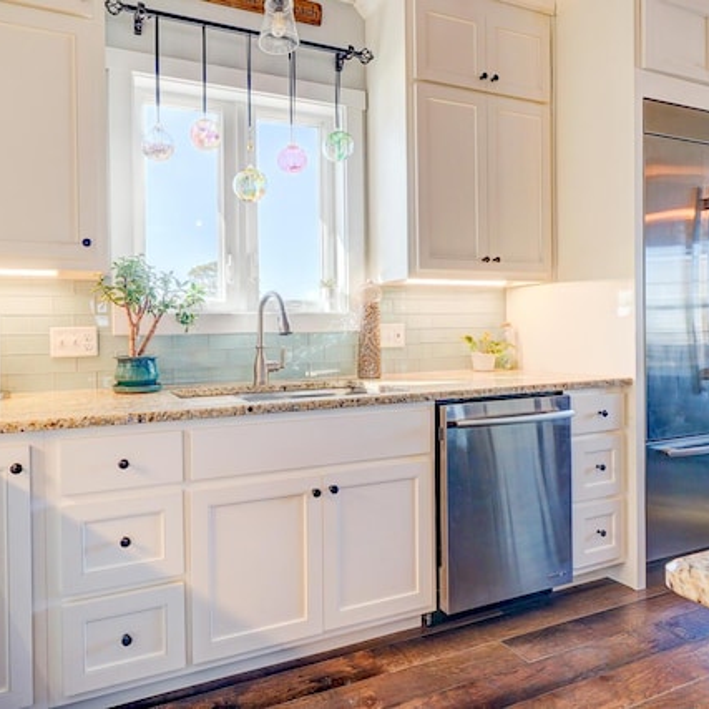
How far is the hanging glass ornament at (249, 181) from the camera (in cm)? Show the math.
Edges: (249, 165), (249, 202)
Actual size ≈ 14.5 cm
Size in pixels = 202 - 165 = 37 px
Focal length ≈ 570 px
Distance from the camera = focal length · actual size / size in pixels = 570 · 14.5 / 37 = 223.4 cm
